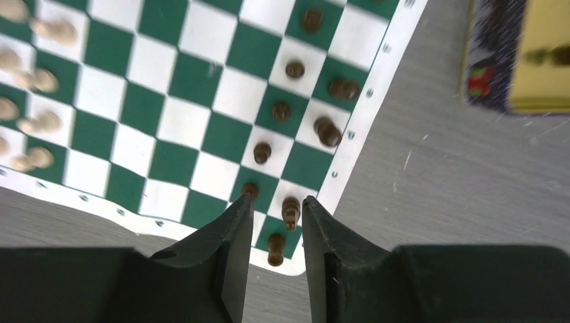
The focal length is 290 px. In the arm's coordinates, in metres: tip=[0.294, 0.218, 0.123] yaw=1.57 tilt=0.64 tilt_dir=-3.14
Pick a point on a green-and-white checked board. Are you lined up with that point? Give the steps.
Green-and-white checked board: pixel (169, 73)
Spot straight below the gripper: (277, 157)
Error right in the image: about -0.087 m
Error up in the image: about 0.070 m
Image right, in the arm's axes = (cos(yaw), sin(yaw)) = (cos(1.57), sin(1.57)) = (0.001, 1.000)
Image up, in the arm's axes = (-sin(yaw), cos(yaw)) = (-1.000, 0.001)
Move = error right * image right + error up * image up = -0.087 * (0.001, 1.000) + 0.070 * (-1.000, 0.001) = (-0.070, -0.087) m
Goal = tip + move = (0.294, 0.218) + (-0.070, -0.087) = (0.224, 0.131) m
Distance to move = sqrt((-0.070)^2 + (-0.087)^2) = 0.112 m
Lined up (within 0.02 m)? 0.112 >= 0.02, so no
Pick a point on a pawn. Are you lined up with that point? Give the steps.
Pawn: pixel (58, 30)
Spot straight below the gripper: (277, 157)
Error right in the image: about -0.167 m
Error up in the image: about 0.101 m
Image right, in the arm's axes = (cos(yaw), sin(yaw)) = (cos(1.57), sin(1.57)) = (0.001, 1.000)
Image up, in the arm's axes = (-sin(yaw), cos(yaw)) = (-1.000, 0.001)
Move = error right * image right + error up * image up = -0.167 * (0.001, 1.000) + 0.101 * (-1.000, 0.001) = (-0.101, -0.167) m
Goal = tip + move = (0.294, 0.218) + (-0.101, -0.167) = (0.193, 0.051) m
Distance to move = sqrt((-0.101)^2 + (-0.167)^2) = 0.195 m
Lined up (within 0.02 m)? 0.195 >= 0.02, so no
